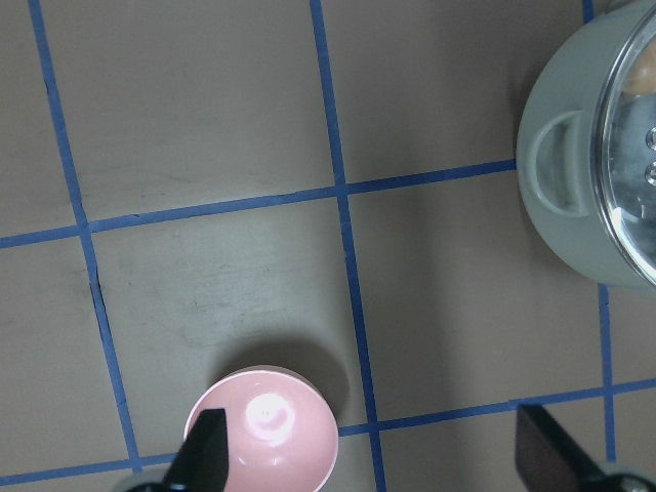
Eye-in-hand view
For the gripper to line up with the small pink bowl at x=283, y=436, what vertical move in the end effector's frame is needed? Answer in a sentence.
Answer:
Offset is 15.8cm down.
How far forward is the tan egg, measured from the fingertips along where the gripper points? Tell me briefly.
Answer:
The tan egg: 16.9cm.
In this wrist-cam shot, is the tan egg on the left or the right side of the fingers? Answer in a sentence.
Answer:
The answer is right.
